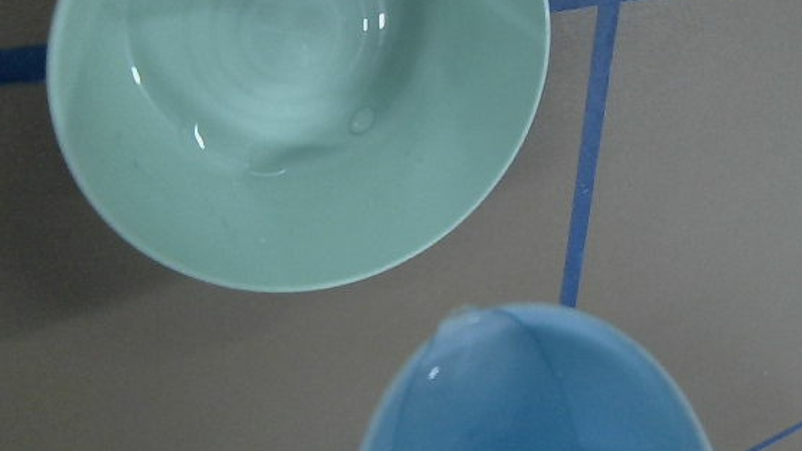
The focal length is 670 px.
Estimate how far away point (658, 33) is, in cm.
26.3
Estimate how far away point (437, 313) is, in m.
0.280
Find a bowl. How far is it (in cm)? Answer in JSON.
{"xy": [299, 41], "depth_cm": 19.3}
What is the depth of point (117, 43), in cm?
16.6
